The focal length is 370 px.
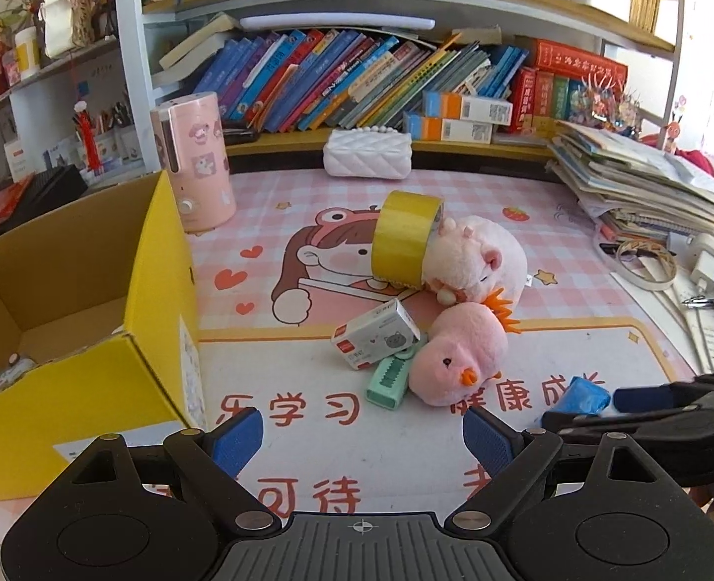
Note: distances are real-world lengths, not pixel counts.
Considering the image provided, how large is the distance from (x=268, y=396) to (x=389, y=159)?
0.37 meters

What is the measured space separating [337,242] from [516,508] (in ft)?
1.16

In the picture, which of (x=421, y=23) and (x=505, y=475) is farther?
(x=421, y=23)

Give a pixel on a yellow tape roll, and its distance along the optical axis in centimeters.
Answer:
[403, 238], 28.1 centimeters

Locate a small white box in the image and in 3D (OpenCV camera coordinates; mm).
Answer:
(376, 340), at (13, 33, 243)

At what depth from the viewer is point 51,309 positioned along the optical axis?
0.30 m

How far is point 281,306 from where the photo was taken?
0.32 m

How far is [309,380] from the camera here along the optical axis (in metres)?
0.26

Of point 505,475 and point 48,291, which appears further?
point 48,291

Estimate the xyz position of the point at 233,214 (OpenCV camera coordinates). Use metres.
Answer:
(-0.158, -0.099, 0.450)

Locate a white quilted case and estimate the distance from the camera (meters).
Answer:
(368, 153), 0.488 meters

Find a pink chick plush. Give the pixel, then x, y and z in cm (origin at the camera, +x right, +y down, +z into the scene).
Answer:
[458,362], at (6.1, 4.3, 21.5)

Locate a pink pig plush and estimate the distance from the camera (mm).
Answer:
(477, 258), 236 mm

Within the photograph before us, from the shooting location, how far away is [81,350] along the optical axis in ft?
0.41

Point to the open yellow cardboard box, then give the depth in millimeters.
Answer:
[90, 377], 132 millimeters

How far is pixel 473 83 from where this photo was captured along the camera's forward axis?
0.55 metres

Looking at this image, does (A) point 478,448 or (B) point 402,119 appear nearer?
(A) point 478,448

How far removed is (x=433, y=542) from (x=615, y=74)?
814 mm

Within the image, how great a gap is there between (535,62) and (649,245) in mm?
395

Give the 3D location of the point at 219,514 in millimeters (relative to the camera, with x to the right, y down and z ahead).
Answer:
(-27, 42, 58)

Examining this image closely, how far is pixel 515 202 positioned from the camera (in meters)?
0.48

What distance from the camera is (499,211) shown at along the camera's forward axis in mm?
457

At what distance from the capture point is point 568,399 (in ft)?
0.70
